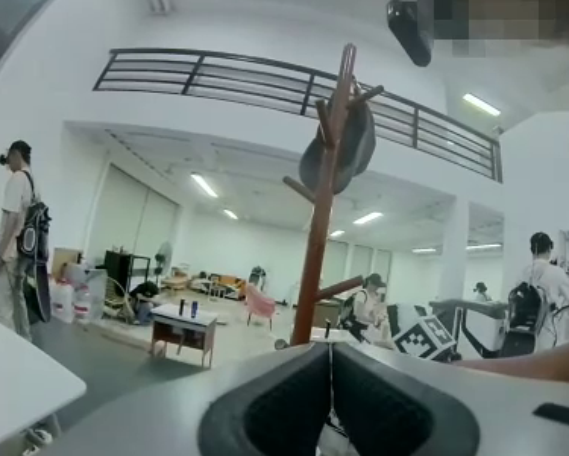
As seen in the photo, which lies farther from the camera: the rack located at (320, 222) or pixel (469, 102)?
pixel (469, 102)
